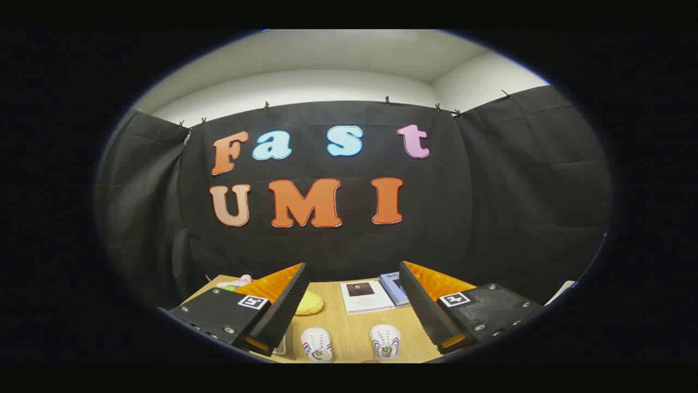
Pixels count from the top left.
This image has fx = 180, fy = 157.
Question: How much more distant from the viewpoint is the white booklet near x=365, y=296 than the wooden table near x=354, y=327?
1: 0.05 metres 2: 0.10 metres 3: 0.20 metres 4: 0.03 metres
Answer: 3

Question: How much more distant from the viewpoint is the spot at pixel x=387, y=85 than the spot at pixel x=450, y=203?
1: 0.32 metres 2: 0.16 metres 3: 0.62 metres
Answer: 3

Question: please estimate depth for the spot at pixel x=404, y=82
1: 2.88 metres 2: 1.58 metres
Answer: 2

Question: The spot at pixel x=258, y=114 — depth?
1: 0.79 metres 2: 1.53 metres 3: 5.63 metres 4: 2.93 metres
Answer: 1

Question: Could you check if the spot at pixel x=275, y=228 is closer to the camera than 2 metres?
1: No 2: Yes
Answer: 2

